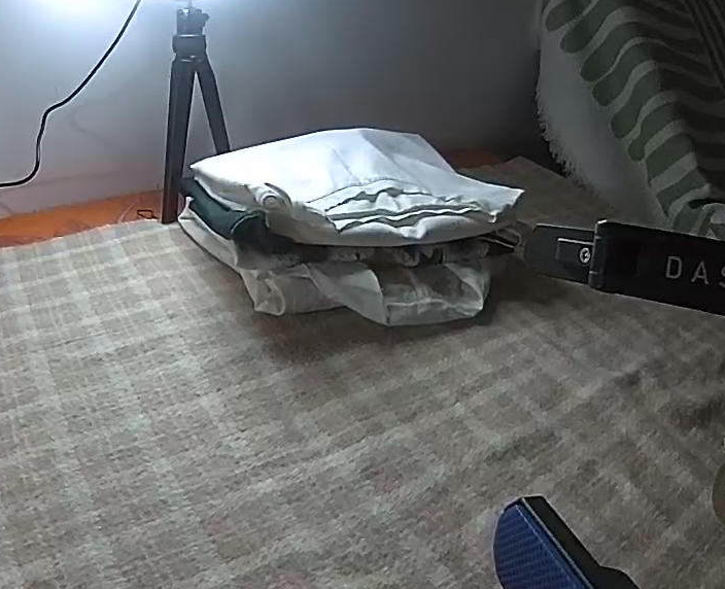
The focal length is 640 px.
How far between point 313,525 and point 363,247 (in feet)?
0.724

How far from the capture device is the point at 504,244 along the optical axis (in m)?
0.528

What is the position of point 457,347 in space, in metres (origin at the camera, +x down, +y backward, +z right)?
(0.038, -0.457, 0.070)

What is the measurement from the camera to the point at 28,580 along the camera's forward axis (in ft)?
0.800

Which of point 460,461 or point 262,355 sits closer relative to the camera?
point 460,461

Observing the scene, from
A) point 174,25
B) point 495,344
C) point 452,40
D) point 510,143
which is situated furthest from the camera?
point 510,143

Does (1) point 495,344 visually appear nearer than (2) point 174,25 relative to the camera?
Yes

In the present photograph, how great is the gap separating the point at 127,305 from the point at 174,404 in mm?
117

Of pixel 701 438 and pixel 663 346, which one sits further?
pixel 663 346

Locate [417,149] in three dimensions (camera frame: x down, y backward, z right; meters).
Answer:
(-0.139, -0.602, 0.056)

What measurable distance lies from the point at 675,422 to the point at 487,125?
0.587m

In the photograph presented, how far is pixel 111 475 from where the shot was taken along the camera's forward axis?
312mm

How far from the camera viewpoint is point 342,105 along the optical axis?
730 mm

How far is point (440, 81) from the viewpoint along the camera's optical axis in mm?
803

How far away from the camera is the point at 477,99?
2.810 feet

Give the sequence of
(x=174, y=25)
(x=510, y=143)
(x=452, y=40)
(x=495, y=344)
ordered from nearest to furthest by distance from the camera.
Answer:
1. (x=495, y=344)
2. (x=174, y=25)
3. (x=452, y=40)
4. (x=510, y=143)

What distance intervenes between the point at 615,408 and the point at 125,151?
50.9 cm

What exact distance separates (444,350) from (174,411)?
7.71 inches

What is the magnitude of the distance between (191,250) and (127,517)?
0.284 meters

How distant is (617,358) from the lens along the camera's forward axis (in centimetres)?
47.0

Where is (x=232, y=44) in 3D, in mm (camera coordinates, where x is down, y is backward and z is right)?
(-261, -610, -127)

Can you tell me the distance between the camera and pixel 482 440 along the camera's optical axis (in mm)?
377

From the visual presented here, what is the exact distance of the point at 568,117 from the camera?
85.2 centimetres
